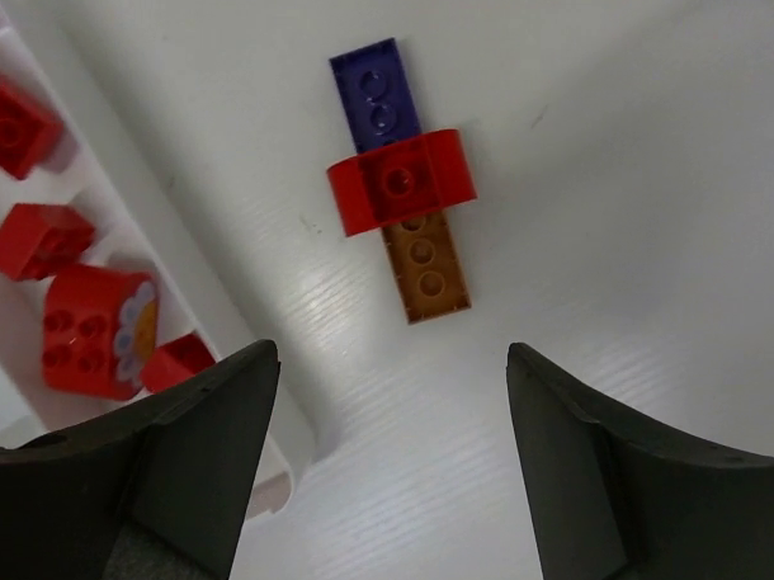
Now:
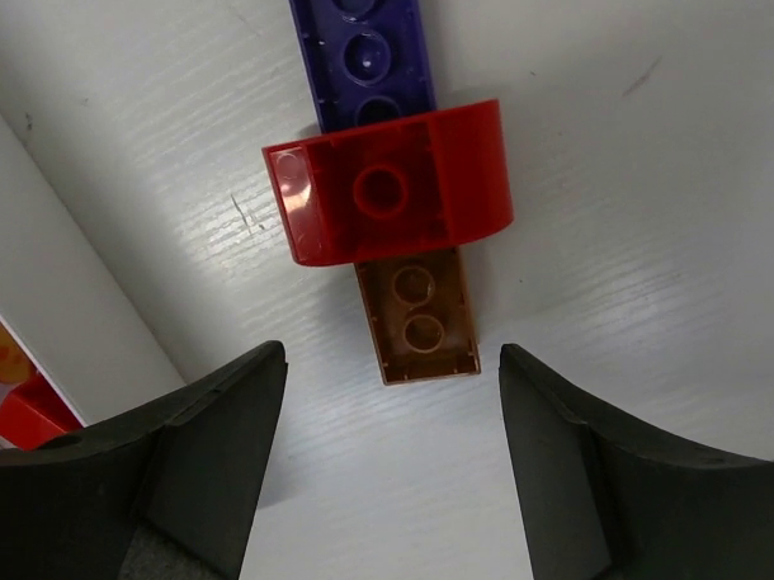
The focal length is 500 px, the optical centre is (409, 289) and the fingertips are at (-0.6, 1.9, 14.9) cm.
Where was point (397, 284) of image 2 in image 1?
[411, 251]
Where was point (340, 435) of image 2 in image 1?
[377, 377]
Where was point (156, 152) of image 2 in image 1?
[250, 193]
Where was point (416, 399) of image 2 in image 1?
[431, 334]
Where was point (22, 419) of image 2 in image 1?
[160, 372]
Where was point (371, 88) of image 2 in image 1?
[385, 135]
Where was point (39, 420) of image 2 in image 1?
[174, 370]
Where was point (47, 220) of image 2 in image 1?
[180, 238]
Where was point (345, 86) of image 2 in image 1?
[371, 136]
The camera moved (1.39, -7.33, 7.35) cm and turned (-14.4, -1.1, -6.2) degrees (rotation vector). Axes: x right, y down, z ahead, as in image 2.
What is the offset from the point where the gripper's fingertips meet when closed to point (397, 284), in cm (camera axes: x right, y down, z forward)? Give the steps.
Same point in image 1: (411, 251)
Lens distortion: small
Corrected for the turn = (411, 251) rotated by (14.4, 1.1, 6.2) degrees = (432, 121)
Parallax in y = 121 − 284 = -163 px
Pixels from centre = 121 − 289 = -168 px
Depth = (focal length × move down − pixels from centre × move ahead) / parallax = (500 × (-7.33) − (-168) × 7.35) / (-163) = (-3665 − (-1234.8)) / (-163) = -2430.2 / (-163) = 14.9 cm
Right of the camera = (x − centre x) × depth / focal length = (397 − 409) × 14.9 / 500 = -0.4 cm
Down from the camera = (y − centre y) × depth / focal length = (284 − 289) × 14.9 / 500 = -0.1 cm
From the fingertips = (right, down, depth) − fingertips = (-0.4, -0.1, 14.9) − (-0.6, 1.9, 14.9) = (0.2, -2.0, 0.0) cm
Between the fingers? no
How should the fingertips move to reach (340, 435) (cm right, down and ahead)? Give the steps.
Same point in image 1: (377, 377)
Lens distortion: small
Corrected for the turn = (377, 377) rotated by (14.4, 1.1, 6.2) degrees = (385, 247)
Parallax in y = 247 − 435 = -188 px
Pixels from centre = 247 − 289 = -42 px
Depth = (focal length × move down − pixels from centre × move ahead) / parallax = (500 × (-7.33) − (-42) × 7.35) / (-188) = (-3665 − (-308.7)) / (-188) = -3356.3 / (-188) = 17.9 cm
Right of the camera = (x − centre x) × depth / focal length = (340 − 409) × 17.9 / 500 = -2.5 cm
Down from the camera = (y − centre y) × depth / focal length = (435 − 289) × 17.9 / 500 = 5.2 cm
From the fingertips = (right, down, depth) − fingertips = (-2.5, 5.2, 17.9) − (-0.6, 1.9, 14.9) = (-1.9, 3.3, 3.0) cm
Between the fingers? no
